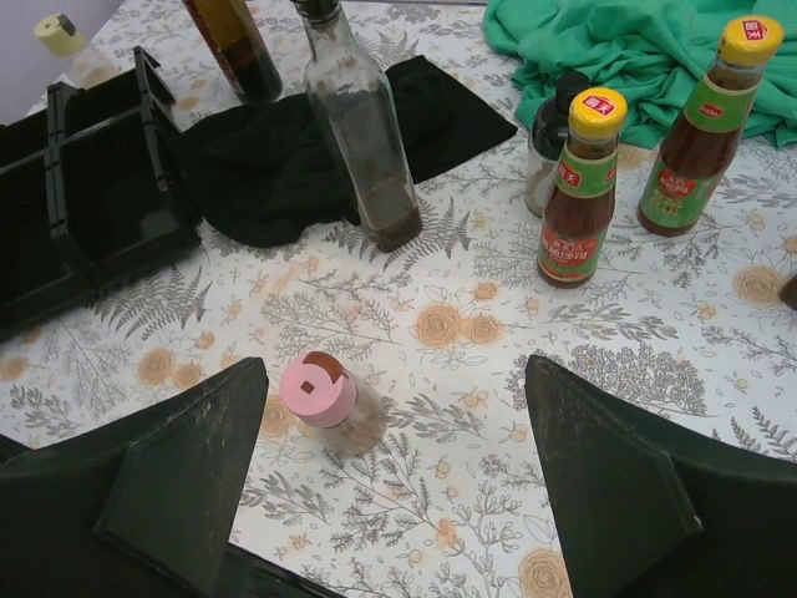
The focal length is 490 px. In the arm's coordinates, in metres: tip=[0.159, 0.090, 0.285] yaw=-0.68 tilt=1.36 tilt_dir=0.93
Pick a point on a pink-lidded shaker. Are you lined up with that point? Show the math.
Pink-lidded shaker: pixel (321, 393)
Where the gripper would land if lowered vertically: (465, 488)
Offset right in the picture ≈ -0.086 m
Offset up in the picture ≈ 0.049 m
Picture right, in the arm's axes = (cos(yaw), sin(yaw)) = (cos(-0.68), sin(-0.68)) = (0.778, -0.629)
Picture up, in the arm's axes = (-sin(yaw), cos(yaw)) = (0.629, 0.778)
Move = offset right · picture right + offset up · picture up = -0.086 · (0.778, -0.629) + 0.049 · (0.629, 0.778) = (-0.036, 0.092) m
New position = tip + move = (0.159, 0.090) + (-0.036, 0.092) = (0.123, 0.182) m
Distance to move = √((-0.036)² + 0.092²) = 0.099 m
Lined up (within 0.02 m)? 0.099 ≥ 0.02, so no
